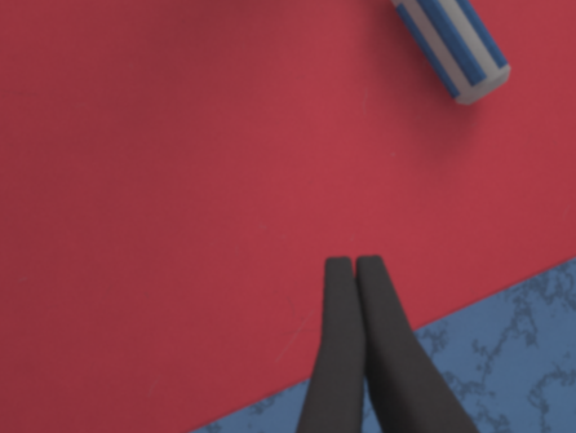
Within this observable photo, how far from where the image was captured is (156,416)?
162 millimetres

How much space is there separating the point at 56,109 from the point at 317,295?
105 mm

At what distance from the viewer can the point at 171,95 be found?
0.168 metres

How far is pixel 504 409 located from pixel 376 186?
0.821m

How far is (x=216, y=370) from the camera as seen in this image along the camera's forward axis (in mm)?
165

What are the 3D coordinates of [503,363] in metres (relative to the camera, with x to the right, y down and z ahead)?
(0.377, 0.258, 0.842)

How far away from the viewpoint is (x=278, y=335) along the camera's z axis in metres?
0.169

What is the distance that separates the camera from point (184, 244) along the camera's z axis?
0.543ft

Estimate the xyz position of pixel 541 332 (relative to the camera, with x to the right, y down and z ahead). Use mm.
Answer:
(457, 210, 857)

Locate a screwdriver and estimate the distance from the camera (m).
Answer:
(435, 10), 0.161 m

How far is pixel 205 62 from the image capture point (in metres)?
0.170

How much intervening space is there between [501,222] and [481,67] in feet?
0.198

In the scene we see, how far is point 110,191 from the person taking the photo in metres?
0.163

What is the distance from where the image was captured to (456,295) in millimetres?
179
